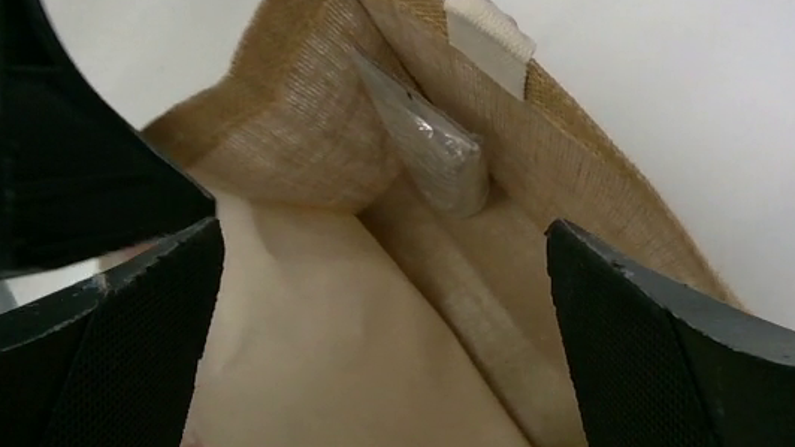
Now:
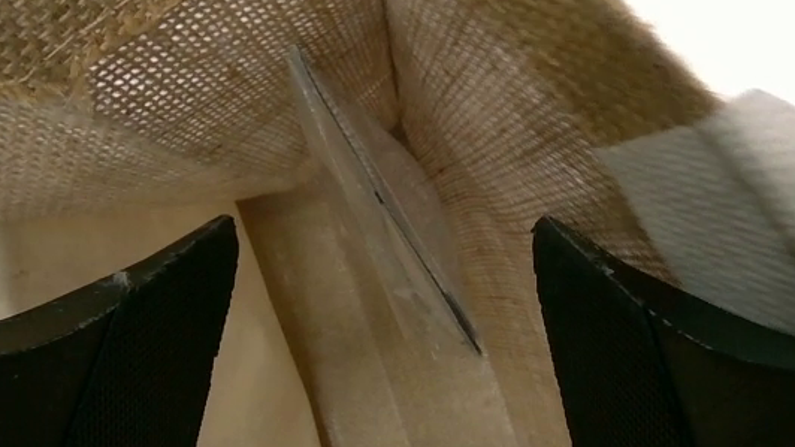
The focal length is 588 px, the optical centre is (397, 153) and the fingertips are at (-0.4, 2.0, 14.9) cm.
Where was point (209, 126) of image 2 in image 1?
[326, 116]
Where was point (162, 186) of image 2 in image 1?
[311, 168]
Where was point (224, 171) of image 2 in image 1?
[342, 153]
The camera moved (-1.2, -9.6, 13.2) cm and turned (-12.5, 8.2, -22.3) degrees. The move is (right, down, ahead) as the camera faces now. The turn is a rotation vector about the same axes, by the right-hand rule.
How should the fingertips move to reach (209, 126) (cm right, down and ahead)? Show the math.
Same point in image 1: (326, 116)
Lens distortion: small
Without the rotation = (326, 116) rotated by (12.5, -8.2, 22.3) degrees = (282, -60)
Disparity in y = -60 - 126 = -186 px
Pixels from centre = -60 - 153 = -213 px
Depth = (focal length * move down - pixels from centre * move ahead) / disparity = (588 * (-9.6) - (-213) * 13.2) / (-186) = (-5644.8 - (-2811.6)) / (-186) = -2833.2 / (-186) = 15.2 cm
Right of the camera = (x - centre x) * depth / focal length = (209 - 397) * 15.2 / 588 = -4.9 cm
Down from the camera = (y - centre y) * depth / focal length = (126 - 153) * 15.2 / 588 = -0.7 cm
From the fingertips = (right, down, depth) - fingertips = (-4.9, -0.7, 15.2) - (-0.4, 2.0, 14.9) = (-4.5, -2.7, 0.3) cm
Between the fingers? no
